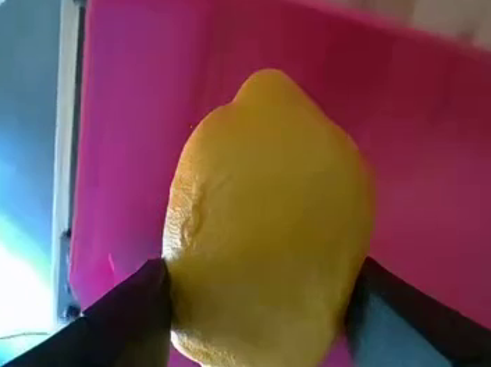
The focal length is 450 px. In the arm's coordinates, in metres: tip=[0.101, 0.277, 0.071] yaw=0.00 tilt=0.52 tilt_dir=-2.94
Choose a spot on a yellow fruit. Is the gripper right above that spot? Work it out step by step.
Yellow fruit: at (267, 220)
Spot straight below the gripper: (258, 282)
Error right in the image ≈ 0.006 m
Error up in the image ≈ 0.025 m
Image right, in the arm's axes = (cos(yaw), sin(yaw)) = (cos(0.00), sin(0.00)) = (1.000, 0.000)
Image up, in the arm's axes = (-sin(yaw), cos(yaw)) = (0.000, 1.000)
Move = error right × image right + error up × image up = 0.006 × (1.000, 0.000) + 0.025 × (0.000, 1.000) = (0.006, 0.025) m
New position = tip + move = (0.101, 0.277) + (0.006, 0.025) = (0.107, 0.302) m
Length of the move = √(0.006² + 0.025²) = 0.026 m
Lined up (within 0.02 m)? 0.026 ≥ 0.02, so no
